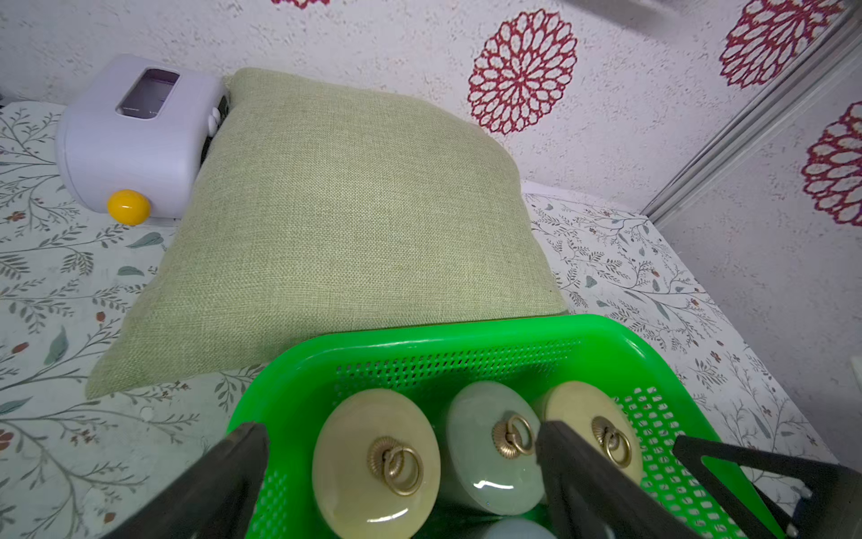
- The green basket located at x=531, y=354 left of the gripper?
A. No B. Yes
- A.
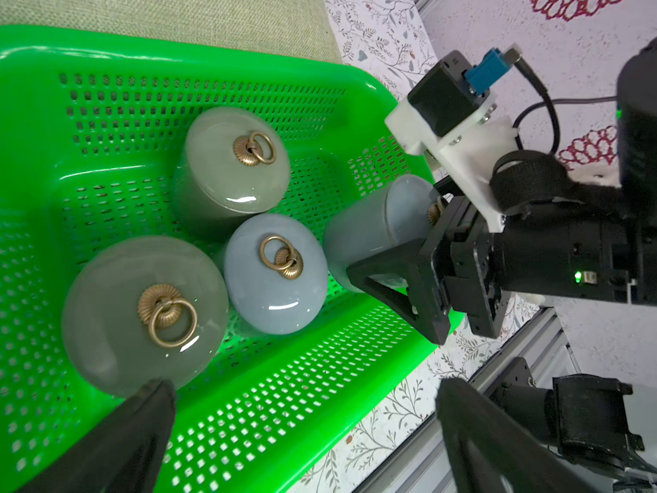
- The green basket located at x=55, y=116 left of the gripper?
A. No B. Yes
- B.
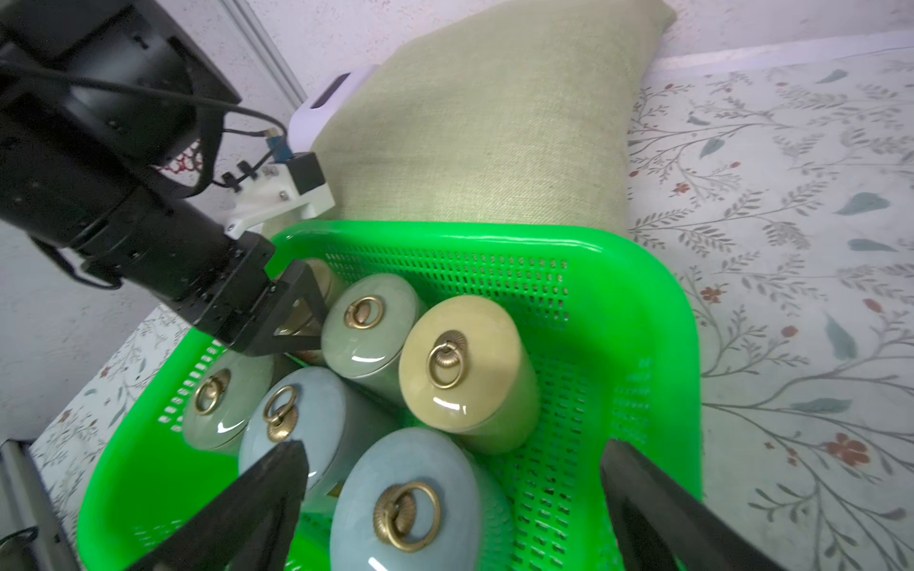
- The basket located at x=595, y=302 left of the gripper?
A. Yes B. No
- B.
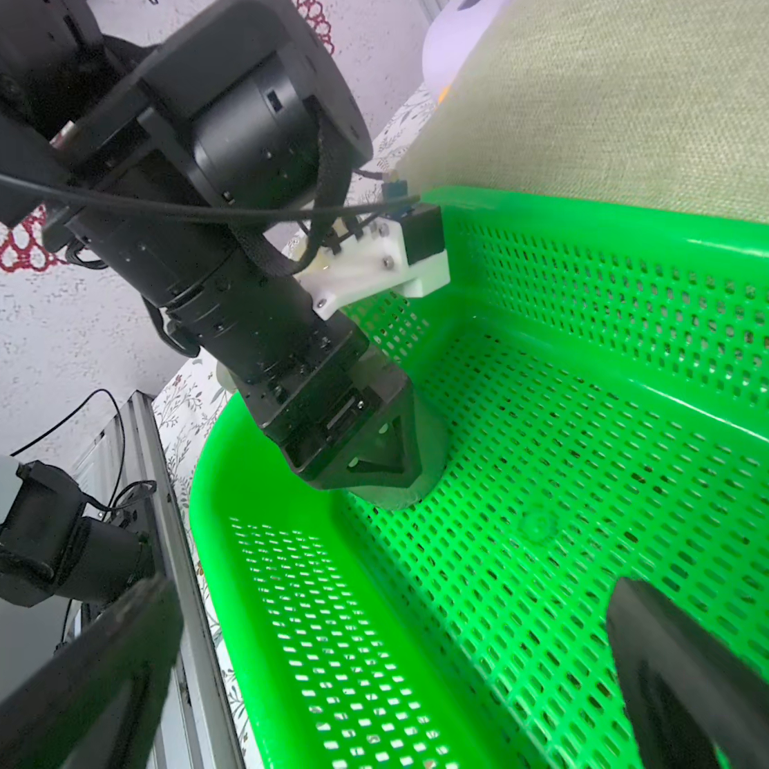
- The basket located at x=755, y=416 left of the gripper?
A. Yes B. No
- B.
